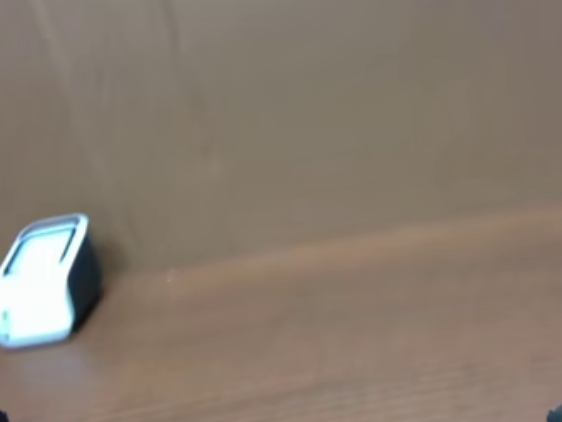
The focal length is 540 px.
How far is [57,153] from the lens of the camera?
25.65 inches

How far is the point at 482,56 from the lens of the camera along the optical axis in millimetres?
558

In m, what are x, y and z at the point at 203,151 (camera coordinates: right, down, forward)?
(-0.089, -0.068, 0.630)

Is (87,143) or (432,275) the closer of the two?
(432,275)

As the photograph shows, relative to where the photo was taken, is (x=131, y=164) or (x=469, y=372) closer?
(x=469, y=372)

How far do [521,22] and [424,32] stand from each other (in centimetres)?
9.5

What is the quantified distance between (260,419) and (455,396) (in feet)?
0.452

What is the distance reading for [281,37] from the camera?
57.3 centimetres

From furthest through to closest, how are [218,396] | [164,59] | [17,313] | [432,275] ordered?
[164,59] > [17,313] > [432,275] > [218,396]

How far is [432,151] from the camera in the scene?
0.601 m

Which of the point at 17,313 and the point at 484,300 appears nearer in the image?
the point at 484,300

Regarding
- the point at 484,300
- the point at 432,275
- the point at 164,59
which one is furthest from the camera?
the point at 164,59

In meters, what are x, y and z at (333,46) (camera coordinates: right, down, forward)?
(0.055, -0.171, 0.570)

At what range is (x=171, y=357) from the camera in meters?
0.487

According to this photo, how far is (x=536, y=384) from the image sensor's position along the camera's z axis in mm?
355

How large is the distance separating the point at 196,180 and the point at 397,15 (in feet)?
0.935

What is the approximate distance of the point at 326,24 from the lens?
56.3 cm

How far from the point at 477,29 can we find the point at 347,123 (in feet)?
0.526

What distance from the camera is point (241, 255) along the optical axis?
26.15 inches

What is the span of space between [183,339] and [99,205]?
0.242m

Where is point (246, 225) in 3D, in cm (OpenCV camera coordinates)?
(-4.1, 1.8, 65.9)

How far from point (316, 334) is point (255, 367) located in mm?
62

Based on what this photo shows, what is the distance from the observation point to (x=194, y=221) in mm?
665
